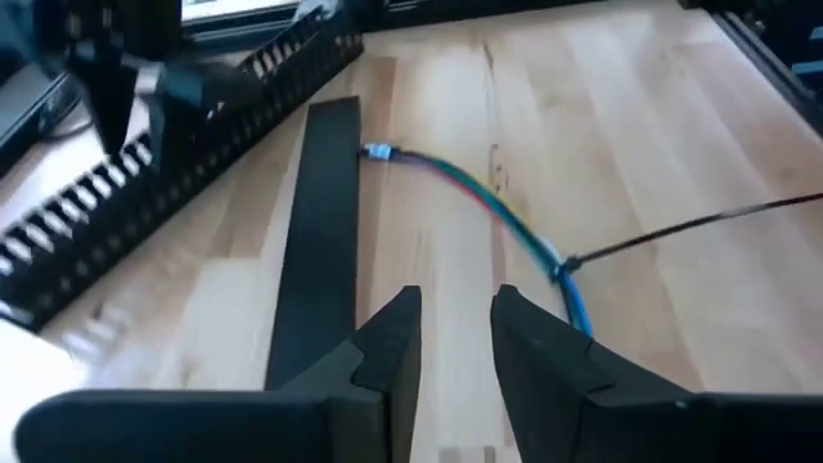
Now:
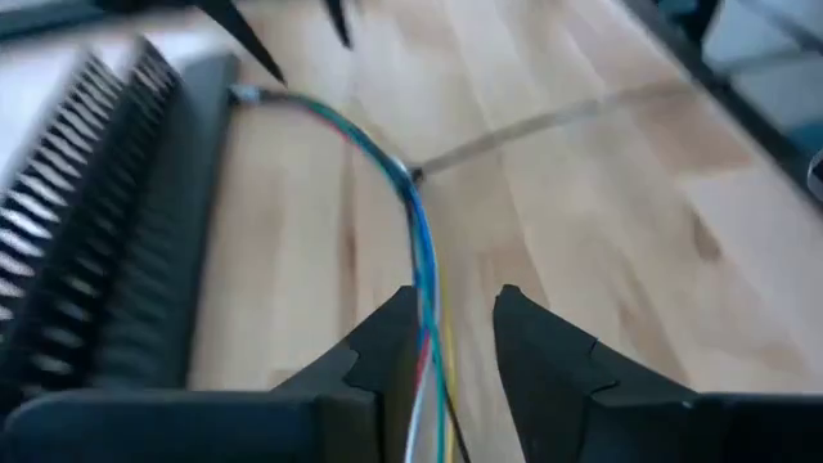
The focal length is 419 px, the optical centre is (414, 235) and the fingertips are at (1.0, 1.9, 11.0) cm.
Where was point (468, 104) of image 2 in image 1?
[617, 191]
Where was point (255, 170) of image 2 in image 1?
[395, 230]
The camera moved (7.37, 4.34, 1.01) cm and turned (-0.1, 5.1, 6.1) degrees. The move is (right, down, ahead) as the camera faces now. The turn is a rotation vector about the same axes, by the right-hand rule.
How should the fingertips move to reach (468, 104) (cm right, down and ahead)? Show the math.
Same point in image 1: (617, 191)
Lens distortion: small
Corrected for the turn = (617, 191) rotated by (0.1, -5.1, -6.1) degrees = (567, 173)
Shift in x = 567 - 468 = 99 px
Pixels from centre = 567 - 414 = 153 px
Depth = (focal length · move right - pixels from centre · move ahead) / shift = (419 · 7.37 - 153 · 1.01) / 99 = (3088.03 - 154.53) / 99 = 2933.5 / 99 = 29.6 cm
Right of the camera = (x - centre x) · depth / focal length = (468 - 414) · 29.6 / 419 = 3.8 cm
Down from the camera = (y - centre y) · depth / focal length = (104 - 235) · 29.6 / 419 = -9.3 cm
From the fingertips = (right, down, depth) - fingertips = (3.8, -9.3, 29.6) - (1.0, 1.9, 11.0) = (2.8, -11.2, 18.6) cm
Between the fingers? no
